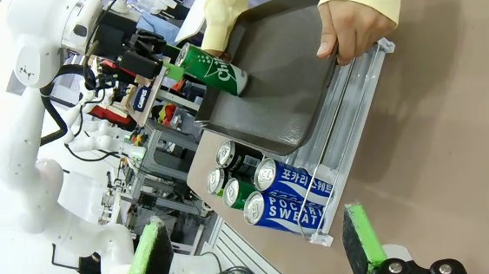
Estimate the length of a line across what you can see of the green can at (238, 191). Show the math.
Real span ≈ 5.1 cm
Opposite edges: (234, 208), (242, 180)
Apparent span = sqrt((242 - 234)^2 + (208 - 180)^2) = 29 px
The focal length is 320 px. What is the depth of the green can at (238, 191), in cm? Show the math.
Distance from the camera = focal length * real span / apparent span = 320 * 5.1 / 29 = 56.3 cm
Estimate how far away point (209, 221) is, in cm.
279.8
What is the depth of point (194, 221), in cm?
299.8
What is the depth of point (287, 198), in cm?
48.0
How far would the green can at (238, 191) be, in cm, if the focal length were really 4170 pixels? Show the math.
Distance from the camera = focal length * real span / apparent span = 4170 * 5.1 / 29 = 733.3 cm
